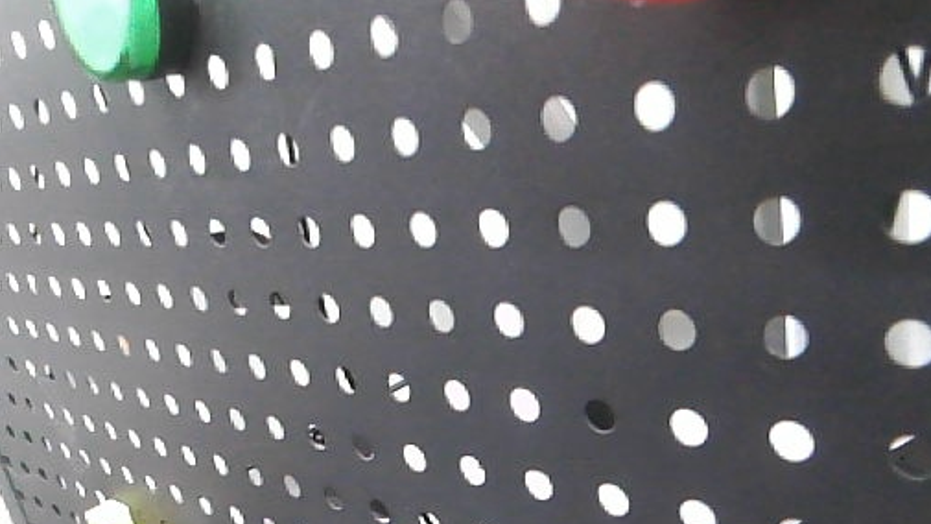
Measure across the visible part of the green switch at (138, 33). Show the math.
True span ≈ 2.6 cm
Edge pixels: (65, 33), (190, 33)
Apparent span = 190 − 65 = 125 px
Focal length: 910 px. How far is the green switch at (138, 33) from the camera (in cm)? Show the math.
Distance from the camera = focal length × true span / apparent span = 910 × 2.6 / 125 = 18.9 cm
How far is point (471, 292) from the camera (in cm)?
16.7
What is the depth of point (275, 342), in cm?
21.4
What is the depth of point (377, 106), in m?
0.16
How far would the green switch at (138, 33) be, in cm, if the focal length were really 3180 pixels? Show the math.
Distance from the camera = focal length × true span / apparent span = 3180 × 2.6 / 125 = 66.1 cm
